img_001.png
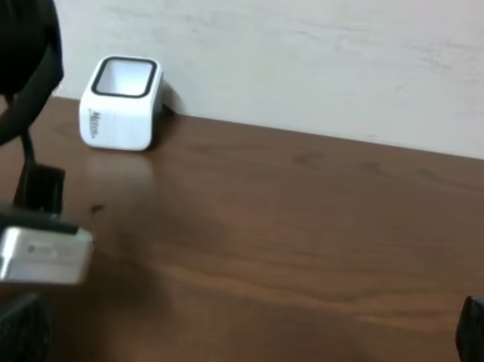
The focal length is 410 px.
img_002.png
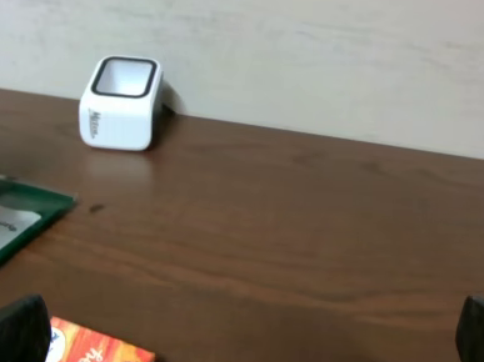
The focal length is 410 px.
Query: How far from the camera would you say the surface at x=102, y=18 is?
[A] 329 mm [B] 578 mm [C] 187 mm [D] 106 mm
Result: B
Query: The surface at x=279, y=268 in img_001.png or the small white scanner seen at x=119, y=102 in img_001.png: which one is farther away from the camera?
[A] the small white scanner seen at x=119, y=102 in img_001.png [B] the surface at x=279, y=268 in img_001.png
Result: A
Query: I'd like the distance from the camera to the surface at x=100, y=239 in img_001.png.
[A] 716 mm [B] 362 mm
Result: B
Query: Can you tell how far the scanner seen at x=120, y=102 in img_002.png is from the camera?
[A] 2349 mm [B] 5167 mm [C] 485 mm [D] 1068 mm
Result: C
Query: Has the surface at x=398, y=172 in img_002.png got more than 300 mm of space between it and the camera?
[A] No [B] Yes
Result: B
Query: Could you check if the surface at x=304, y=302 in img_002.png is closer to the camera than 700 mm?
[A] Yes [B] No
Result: A
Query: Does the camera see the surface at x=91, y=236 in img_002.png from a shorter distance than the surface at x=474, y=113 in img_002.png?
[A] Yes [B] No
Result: A
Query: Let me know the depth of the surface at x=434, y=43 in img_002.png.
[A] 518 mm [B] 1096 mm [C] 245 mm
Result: A
